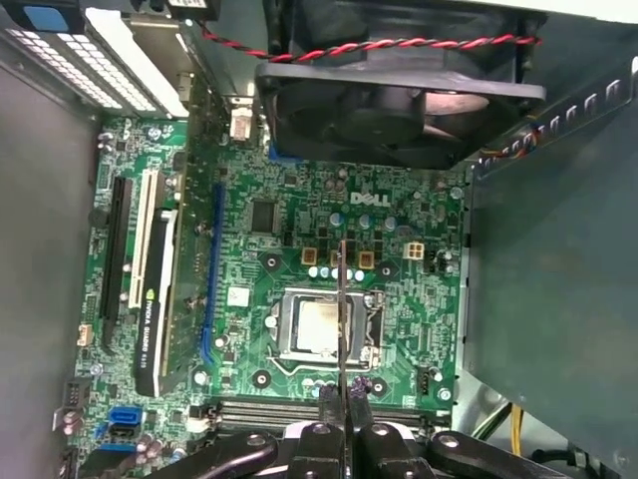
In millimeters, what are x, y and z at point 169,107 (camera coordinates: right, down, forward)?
(-91, -85, 243)

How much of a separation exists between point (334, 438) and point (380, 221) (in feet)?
0.580

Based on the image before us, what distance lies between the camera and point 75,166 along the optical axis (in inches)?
9.52

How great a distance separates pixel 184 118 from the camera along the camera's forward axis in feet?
0.854

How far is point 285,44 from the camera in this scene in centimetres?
12.5

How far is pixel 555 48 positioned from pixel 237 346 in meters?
0.226

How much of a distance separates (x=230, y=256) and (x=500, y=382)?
0.578 feet

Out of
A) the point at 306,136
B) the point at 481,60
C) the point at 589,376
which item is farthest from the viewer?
the point at 306,136

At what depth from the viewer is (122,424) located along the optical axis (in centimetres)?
24.3

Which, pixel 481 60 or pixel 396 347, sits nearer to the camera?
pixel 481 60

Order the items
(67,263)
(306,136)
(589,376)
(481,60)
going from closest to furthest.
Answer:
(481,60), (589,376), (306,136), (67,263)

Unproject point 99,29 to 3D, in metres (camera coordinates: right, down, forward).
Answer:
(-0.090, -0.089, 0.161)

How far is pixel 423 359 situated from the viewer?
10.13 inches

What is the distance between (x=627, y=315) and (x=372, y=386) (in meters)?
0.156

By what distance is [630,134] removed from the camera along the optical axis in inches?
5.42

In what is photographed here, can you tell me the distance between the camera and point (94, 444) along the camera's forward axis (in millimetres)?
243

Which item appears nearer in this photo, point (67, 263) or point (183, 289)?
point (183, 289)

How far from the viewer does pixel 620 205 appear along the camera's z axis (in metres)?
0.140

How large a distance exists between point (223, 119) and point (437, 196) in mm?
146

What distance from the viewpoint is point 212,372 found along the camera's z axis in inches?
9.94

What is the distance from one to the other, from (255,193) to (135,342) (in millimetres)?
123

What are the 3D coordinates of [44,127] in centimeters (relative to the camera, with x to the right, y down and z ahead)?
(-14.8, -6.4, 21.2)

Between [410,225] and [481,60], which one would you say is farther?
[410,225]
